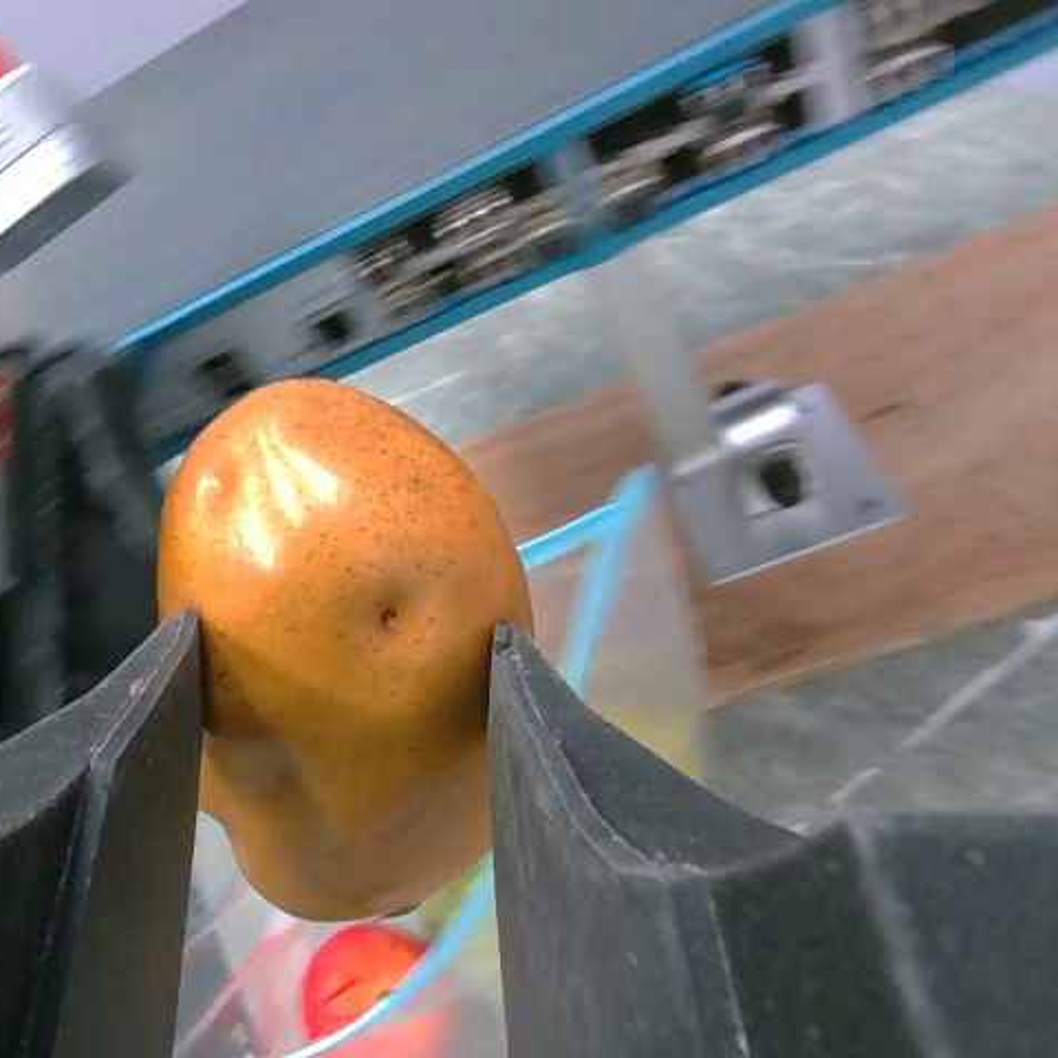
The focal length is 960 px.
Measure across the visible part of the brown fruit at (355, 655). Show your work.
Actual size ≈ 8.6 cm
Edges: (299, 381), (408, 907)
Size in the image = sqrt((408 - 299)^2 + (907 - 381)^2) = 537 px
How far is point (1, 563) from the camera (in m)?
0.21
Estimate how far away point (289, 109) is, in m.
0.34
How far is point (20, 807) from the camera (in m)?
0.08
